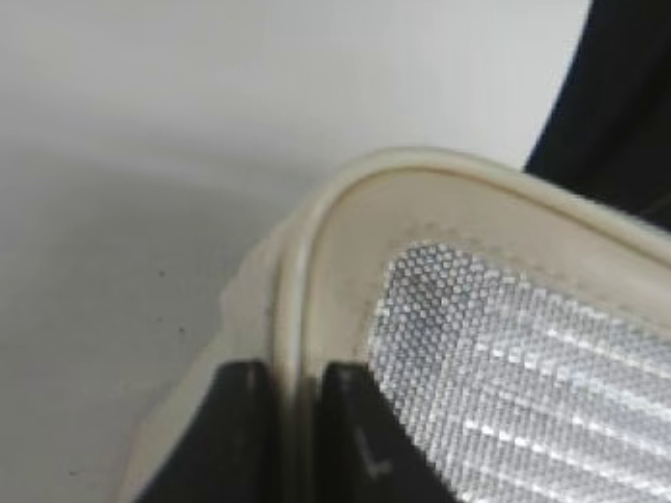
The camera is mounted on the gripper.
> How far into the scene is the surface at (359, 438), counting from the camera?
98 mm
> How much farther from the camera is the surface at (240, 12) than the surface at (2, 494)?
60 mm
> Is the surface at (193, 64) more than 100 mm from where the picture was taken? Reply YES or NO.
YES
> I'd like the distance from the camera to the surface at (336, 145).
296 mm
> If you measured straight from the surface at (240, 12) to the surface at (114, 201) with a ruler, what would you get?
77 mm
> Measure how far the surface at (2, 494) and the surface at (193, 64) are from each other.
135 mm
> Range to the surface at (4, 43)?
273 mm
